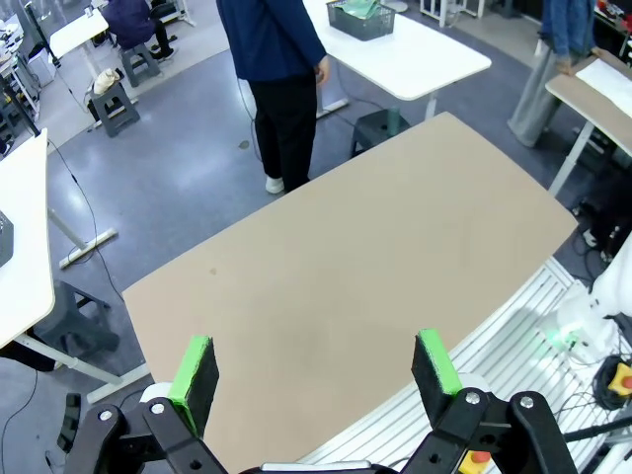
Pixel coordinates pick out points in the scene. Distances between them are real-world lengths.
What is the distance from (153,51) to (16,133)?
82.44 inches

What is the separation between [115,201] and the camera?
232.4 cm

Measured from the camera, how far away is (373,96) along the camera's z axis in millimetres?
2636

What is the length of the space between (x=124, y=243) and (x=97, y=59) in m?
3.605

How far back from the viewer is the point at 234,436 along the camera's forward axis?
678mm

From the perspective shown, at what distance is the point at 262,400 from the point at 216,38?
4.073m

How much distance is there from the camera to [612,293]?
63.5 cm

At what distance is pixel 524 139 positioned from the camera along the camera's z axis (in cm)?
217.1

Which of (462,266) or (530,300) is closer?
(462,266)

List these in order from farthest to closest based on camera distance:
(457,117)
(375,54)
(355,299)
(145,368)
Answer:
(457,117), (145,368), (375,54), (355,299)

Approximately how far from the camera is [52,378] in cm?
165.4

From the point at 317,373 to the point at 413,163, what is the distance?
666 mm

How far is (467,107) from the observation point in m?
2.488

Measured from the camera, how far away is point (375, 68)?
1343 mm

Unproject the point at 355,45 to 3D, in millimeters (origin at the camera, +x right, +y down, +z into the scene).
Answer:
(192, -908, 1462)

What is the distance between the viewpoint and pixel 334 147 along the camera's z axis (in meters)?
2.367

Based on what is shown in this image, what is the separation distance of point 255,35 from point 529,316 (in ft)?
4.315

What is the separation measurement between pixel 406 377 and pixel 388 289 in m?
0.212

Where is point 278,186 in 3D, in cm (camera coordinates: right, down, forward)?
(-21.2, -35.3, 214.3)

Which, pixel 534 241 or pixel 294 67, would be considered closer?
pixel 534 241

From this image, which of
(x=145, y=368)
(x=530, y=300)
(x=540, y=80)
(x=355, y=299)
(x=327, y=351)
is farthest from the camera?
(x=540, y=80)

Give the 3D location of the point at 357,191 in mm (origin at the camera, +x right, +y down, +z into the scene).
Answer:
(123, -150, 994)

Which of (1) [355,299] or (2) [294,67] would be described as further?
(2) [294,67]
